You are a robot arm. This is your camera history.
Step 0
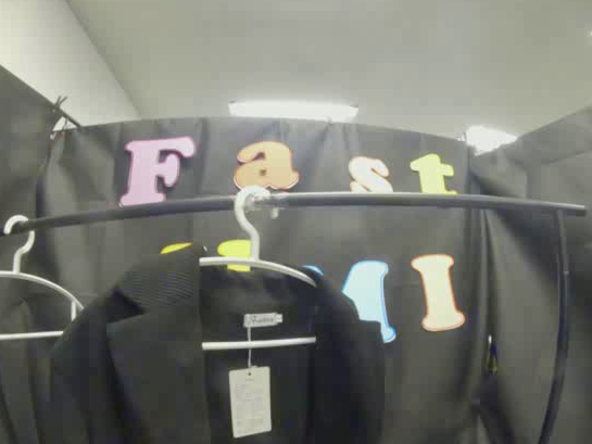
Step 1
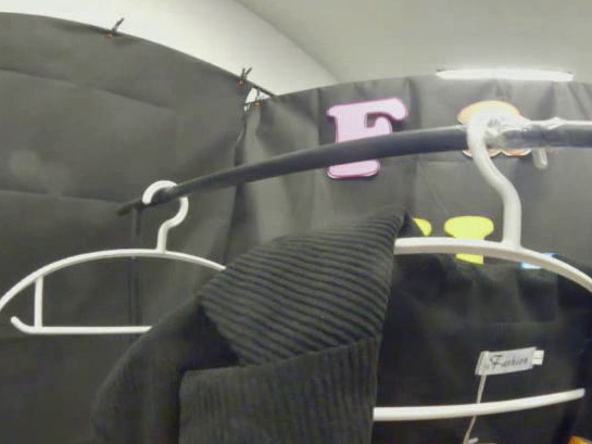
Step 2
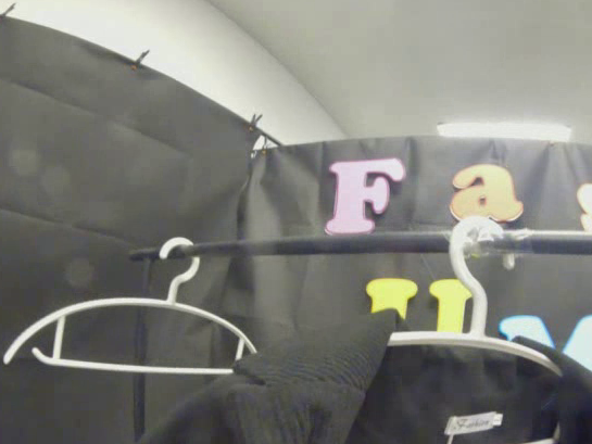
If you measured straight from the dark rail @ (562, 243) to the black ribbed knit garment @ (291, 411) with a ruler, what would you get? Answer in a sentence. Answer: The distance is about 22.5 centimetres.
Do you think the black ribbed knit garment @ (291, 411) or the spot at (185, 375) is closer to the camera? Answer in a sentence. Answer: The black ribbed knit garment @ (291, 411) is closer to the camera.
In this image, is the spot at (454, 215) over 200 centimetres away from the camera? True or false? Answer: False.
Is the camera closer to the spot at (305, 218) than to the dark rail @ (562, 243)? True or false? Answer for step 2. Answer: False.
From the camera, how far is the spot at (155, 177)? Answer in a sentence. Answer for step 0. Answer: It's 126.5 centimetres away.
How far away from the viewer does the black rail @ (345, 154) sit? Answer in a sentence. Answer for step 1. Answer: Its depth is about 25.5 centimetres.
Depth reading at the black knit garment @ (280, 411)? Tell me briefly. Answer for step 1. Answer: Maybe 9.4 centimetres.
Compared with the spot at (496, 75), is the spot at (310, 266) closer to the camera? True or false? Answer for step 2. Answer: True.
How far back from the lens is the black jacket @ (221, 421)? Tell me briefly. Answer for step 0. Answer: 32.2 centimetres or so.
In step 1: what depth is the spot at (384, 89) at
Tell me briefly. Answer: About 118.9 centimetres from the camera.
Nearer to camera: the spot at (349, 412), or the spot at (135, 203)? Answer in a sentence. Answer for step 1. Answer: The spot at (349, 412) is closer.
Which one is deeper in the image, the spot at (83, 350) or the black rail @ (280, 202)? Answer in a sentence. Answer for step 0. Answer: I think the black rail @ (280, 202).
